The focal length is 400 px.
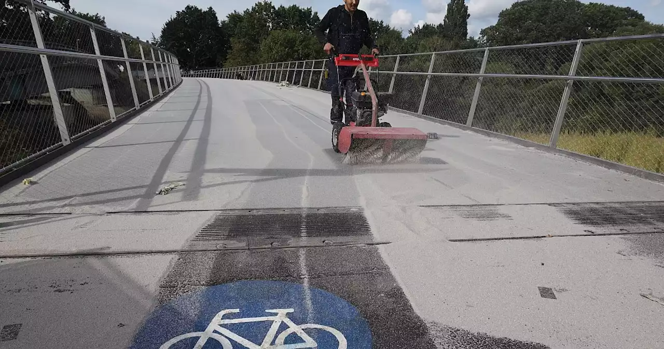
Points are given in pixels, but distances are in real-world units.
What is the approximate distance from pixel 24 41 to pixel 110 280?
12.3 ft

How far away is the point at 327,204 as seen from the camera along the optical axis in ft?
11.0

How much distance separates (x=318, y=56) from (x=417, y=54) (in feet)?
119

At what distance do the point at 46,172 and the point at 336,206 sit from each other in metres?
3.04

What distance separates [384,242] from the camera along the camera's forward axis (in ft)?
8.75

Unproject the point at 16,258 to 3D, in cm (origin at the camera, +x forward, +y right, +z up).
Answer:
(236, -184, -49)

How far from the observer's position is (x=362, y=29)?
5219mm

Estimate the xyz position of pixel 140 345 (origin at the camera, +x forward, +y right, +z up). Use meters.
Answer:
(1.65, -0.78, -0.70)

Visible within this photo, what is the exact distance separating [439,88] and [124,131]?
281 inches

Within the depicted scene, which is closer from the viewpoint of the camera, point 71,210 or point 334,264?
point 334,264

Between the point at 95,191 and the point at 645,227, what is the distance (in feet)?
14.4

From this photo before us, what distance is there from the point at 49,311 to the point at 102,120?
573cm

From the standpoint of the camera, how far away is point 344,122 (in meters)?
5.53

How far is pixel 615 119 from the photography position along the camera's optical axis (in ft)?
23.3

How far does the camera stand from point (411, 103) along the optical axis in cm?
1123

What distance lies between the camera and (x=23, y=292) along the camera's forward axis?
6.63 feet

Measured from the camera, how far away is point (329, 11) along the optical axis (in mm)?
5141

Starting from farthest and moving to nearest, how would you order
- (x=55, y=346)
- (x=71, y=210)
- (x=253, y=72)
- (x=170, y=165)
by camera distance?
(x=253, y=72)
(x=170, y=165)
(x=71, y=210)
(x=55, y=346)

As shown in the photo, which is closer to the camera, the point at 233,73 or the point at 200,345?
the point at 200,345

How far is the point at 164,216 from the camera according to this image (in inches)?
119

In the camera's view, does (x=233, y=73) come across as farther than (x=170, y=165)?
Yes

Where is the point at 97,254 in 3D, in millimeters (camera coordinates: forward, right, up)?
(2430, -1408, -479)

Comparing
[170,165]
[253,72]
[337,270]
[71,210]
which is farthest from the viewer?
[253,72]
